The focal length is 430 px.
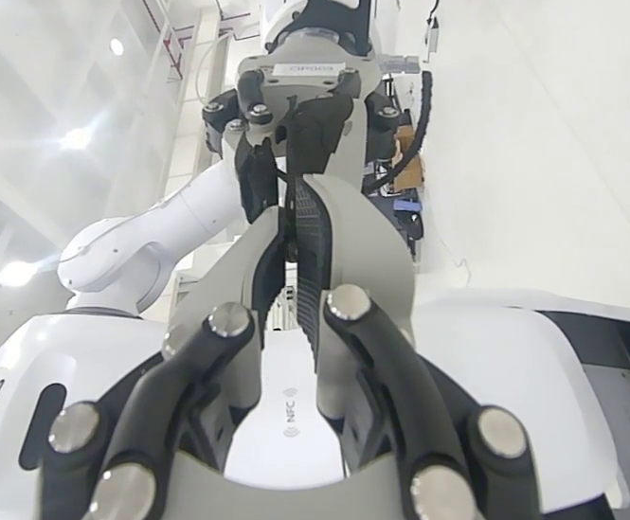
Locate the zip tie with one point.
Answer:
(291,218)

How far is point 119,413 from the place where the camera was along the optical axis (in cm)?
7.7

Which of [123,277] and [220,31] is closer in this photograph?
[123,277]

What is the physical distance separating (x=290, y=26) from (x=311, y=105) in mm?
84

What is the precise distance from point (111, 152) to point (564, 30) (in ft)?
19.073

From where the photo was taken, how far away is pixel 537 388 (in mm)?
356

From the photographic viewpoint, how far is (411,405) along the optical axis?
0.073m

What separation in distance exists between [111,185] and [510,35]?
17.374 ft

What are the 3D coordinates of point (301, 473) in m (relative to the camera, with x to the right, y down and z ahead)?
(-0.013, 0.166, 0.366)

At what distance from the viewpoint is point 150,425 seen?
0.070 metres

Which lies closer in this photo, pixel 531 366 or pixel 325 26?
pixel 325 26

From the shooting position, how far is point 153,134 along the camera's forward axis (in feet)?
20.596

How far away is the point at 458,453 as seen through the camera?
6.8 centimetres

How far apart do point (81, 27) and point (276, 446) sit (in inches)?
264.41

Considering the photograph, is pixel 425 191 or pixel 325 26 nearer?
pixel 325 26

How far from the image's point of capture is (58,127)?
4863mm

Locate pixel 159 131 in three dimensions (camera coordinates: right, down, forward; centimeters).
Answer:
(-250.2, -208.4, 636.7)

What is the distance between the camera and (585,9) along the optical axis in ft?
4.491
